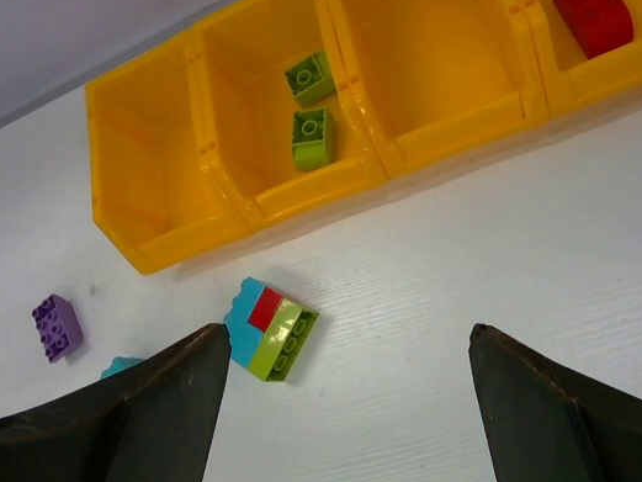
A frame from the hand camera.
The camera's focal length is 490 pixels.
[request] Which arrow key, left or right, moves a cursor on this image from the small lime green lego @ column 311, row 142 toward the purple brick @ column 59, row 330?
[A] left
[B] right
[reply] A
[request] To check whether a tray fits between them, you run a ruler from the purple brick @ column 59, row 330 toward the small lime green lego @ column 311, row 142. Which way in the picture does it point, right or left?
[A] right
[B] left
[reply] A
